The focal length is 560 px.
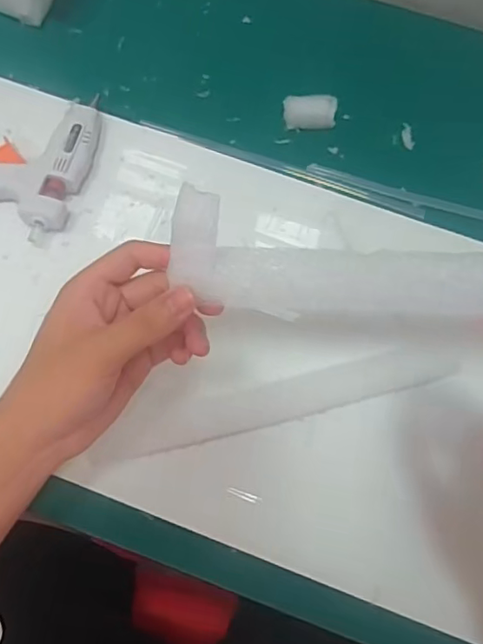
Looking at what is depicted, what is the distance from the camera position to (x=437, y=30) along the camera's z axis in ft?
1.903

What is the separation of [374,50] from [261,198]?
8.77 inches

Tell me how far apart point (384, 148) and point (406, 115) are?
47 millimetres

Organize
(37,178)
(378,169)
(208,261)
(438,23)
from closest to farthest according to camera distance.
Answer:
(208,261) < (37,178) < (378,169) < (438,23)

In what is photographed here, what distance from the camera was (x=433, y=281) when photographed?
472mm

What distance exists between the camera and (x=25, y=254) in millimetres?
439

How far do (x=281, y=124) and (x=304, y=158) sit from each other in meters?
0.042

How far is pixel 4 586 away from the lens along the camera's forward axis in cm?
50.4

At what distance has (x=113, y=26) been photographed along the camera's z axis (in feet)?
1.813

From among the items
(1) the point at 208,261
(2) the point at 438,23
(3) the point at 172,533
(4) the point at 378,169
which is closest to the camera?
(1) the point at 208,261

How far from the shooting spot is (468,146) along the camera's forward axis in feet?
1.790

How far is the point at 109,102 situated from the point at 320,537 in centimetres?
41.1

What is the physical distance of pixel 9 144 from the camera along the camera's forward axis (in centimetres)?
46.3

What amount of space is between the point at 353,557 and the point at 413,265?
0.754 ft

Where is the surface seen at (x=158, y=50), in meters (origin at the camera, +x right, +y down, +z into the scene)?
(-0.084, -0.276, 0.551)

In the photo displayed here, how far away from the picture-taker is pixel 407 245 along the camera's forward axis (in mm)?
485

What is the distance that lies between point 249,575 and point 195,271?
0.713ft

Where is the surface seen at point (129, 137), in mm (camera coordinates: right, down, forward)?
(-100, -165, 488)

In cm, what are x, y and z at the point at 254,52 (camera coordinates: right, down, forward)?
(1.4, -27.5, 56.0)

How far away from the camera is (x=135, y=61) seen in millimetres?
543

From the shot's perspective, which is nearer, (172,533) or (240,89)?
(172,533)

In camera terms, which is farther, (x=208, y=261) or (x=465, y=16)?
(x=465, y=16)

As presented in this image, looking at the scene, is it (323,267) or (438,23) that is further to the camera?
(438,23)
